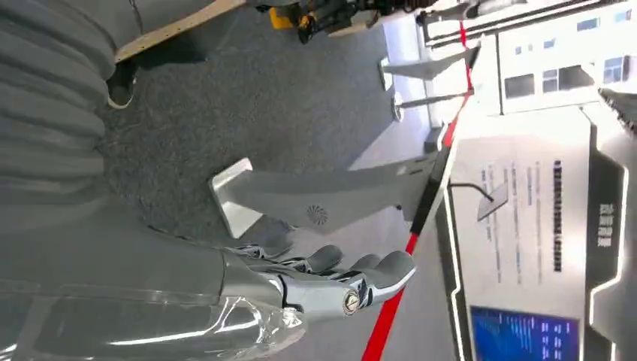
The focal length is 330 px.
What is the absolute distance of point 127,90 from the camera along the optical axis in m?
1.126

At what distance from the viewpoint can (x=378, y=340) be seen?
89.4 cm

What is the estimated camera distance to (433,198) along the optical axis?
3.491 feet
